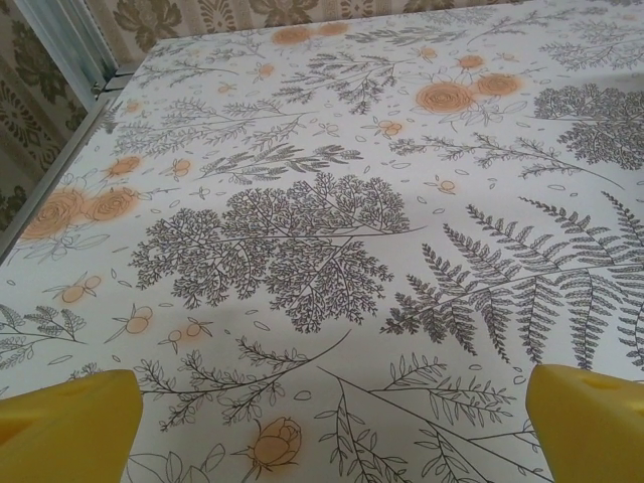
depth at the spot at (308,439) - 151 millimetres.
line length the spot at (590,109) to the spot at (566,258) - 132 millimetres.
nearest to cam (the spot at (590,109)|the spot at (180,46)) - The spot at (590,109).
